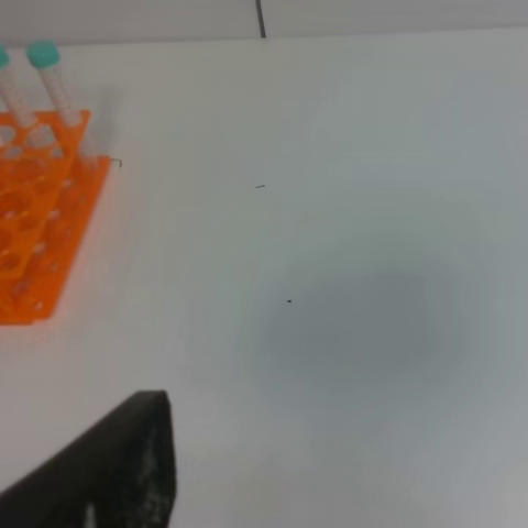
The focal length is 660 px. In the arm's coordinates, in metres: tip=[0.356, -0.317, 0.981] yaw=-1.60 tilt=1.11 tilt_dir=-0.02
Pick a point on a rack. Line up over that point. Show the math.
Rack: at (33, 242)
Going straight down, the gripper lands: below the picture
Error right in the picture: about -0.220 m
Error up in the picture: about 0.255 m
Picture right, in the arm's axes = (cos(yaw), sin(yaw)) = (cos(-1.60), sin(-1.60)) = (-0.029, -1.000)
Picture up, in the arm's axes = (-sin(yaw), cos(yaw)) = (1.000, -0.029)
Move = error right * picture right + error up * picture up = -0.220 * (-0.029, -1.000) + 0.255 * (1.000, -0.029) = (0.261, 0.213) m
Target = tip + move = (0.356, -0.317) + (0.261, 0.213) = (0.617, -0.104) m
Length of the move = sqrt(0.261^2 + 0.213^2) = 0.337 m
Lined up already (within 0.02 m)? 0.337 >= 0.02, so no
